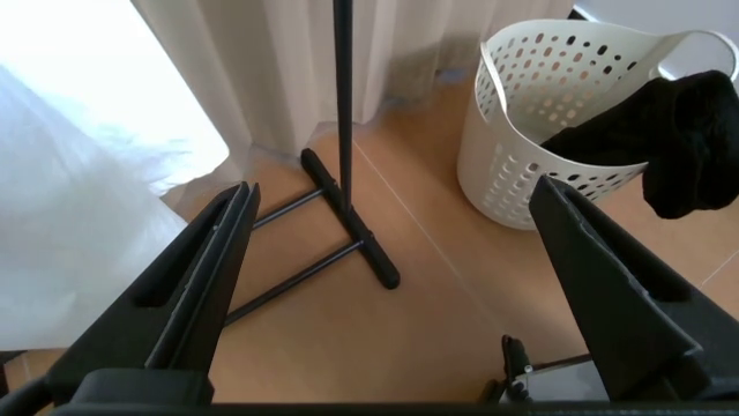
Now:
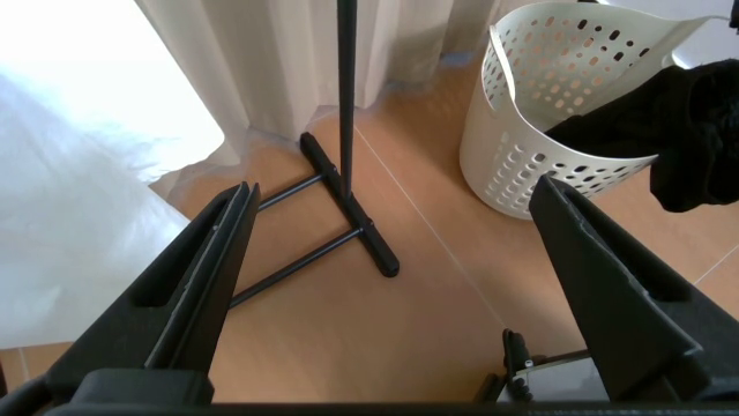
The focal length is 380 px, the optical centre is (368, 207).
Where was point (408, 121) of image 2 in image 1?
[406, 136]
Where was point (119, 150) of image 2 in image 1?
[129, 164]
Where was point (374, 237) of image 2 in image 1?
[375, 249]
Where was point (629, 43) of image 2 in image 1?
[617, 57]
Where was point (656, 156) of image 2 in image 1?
[646, 164]
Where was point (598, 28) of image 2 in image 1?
[587, 43]
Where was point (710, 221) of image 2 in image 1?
[705, 228]
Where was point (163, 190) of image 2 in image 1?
[171, 201]
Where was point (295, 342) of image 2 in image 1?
[297, 354]
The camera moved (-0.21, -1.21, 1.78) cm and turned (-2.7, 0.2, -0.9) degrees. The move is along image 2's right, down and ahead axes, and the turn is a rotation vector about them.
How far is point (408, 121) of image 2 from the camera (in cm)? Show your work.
Match in image 1: (406, 136)
Lens distortion: small
Without the rotation = (406, 136) rotated by (2.7, -0.2, 0.9) degrees = (406, 118)
Parallax in y = 118 - 121 = -3 px, too small to triangulate
Estimated depth ≈ 102.2 cm
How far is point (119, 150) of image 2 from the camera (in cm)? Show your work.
Match in image 1: (129, 164)
Lens distortion: small
Without the rotation = (129, 164) rotated by (2.7, -0.2, 0.9) degrees = (126, 142)
Parallax in y = 142 - 150 = -8 px, too small to triangulate
Estimated depth ≈ 45.1 cm
